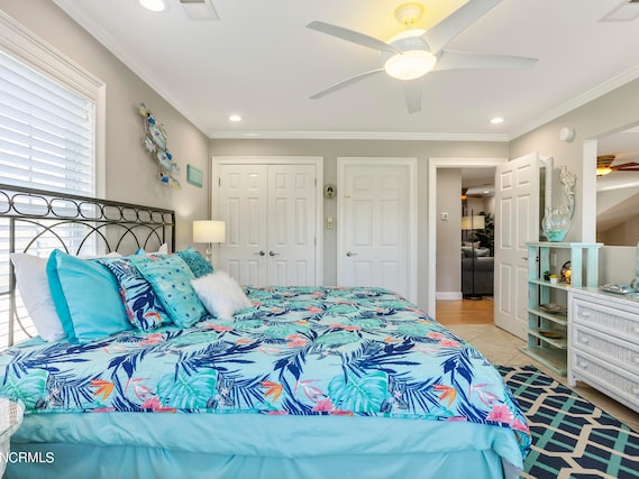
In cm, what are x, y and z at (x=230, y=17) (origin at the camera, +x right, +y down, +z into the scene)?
(-54, -135, 187)

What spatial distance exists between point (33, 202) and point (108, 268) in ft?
1.77

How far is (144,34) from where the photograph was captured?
2029mm

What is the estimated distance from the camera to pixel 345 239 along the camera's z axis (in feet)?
13.3

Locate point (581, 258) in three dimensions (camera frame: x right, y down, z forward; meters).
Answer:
(2.28, 0.17, 2.74)

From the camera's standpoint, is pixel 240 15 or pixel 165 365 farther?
pixel 240 15

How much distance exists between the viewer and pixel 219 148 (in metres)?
4.00

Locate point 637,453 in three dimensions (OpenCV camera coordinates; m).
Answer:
(1.73, 1.17, 1.71)

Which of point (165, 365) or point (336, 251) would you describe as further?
point (336, 251)

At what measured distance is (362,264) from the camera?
13.3 ft

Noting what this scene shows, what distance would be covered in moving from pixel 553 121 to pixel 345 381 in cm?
367

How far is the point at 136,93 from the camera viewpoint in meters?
2.39

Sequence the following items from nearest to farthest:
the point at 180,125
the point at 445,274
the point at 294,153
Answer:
the point at 180,125 < the point at 294,153 < the point at 445,274

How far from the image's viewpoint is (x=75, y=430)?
1173mm

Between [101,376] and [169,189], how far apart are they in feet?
6.81

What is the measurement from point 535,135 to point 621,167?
281 cm

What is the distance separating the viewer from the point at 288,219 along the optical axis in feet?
13.2

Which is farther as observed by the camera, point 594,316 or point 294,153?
point 294,153

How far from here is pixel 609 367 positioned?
7.20 feet

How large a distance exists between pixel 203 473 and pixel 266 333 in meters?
0.59

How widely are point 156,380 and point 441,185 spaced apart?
19.3ft

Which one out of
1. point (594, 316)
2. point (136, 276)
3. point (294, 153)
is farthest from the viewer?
point (294, 153)

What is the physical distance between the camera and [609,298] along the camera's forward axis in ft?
7.24
